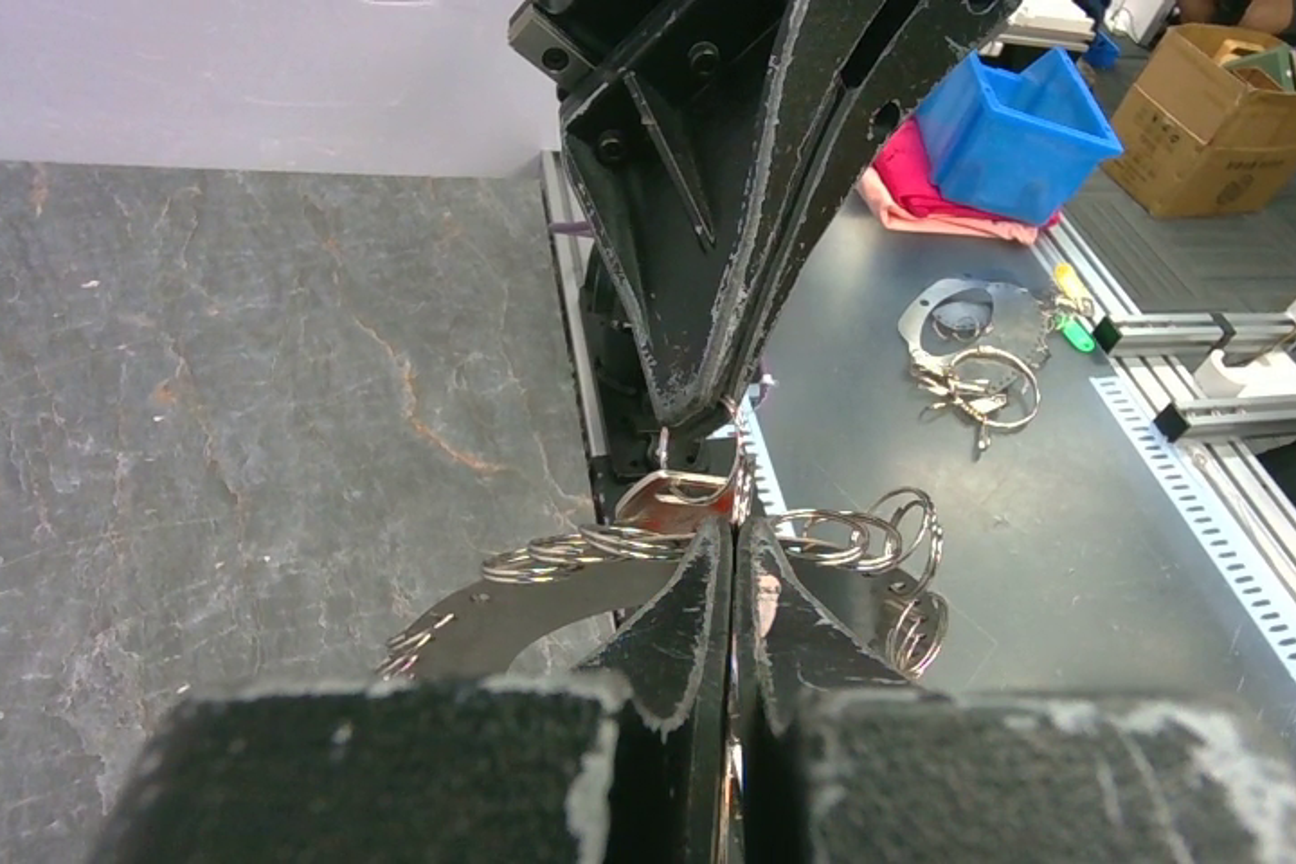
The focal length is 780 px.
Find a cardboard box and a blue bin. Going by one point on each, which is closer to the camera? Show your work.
Cardboard box: at (1217, 134), depth ≈ 250.1 cm
Blue bin: at (1016, 130), depth ≈ 75.0 cm
Comparison: 75.0 < 250.1
Closer: blue bin
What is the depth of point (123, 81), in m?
0.626
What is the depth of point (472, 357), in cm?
58.2
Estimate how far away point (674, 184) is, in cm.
17.5
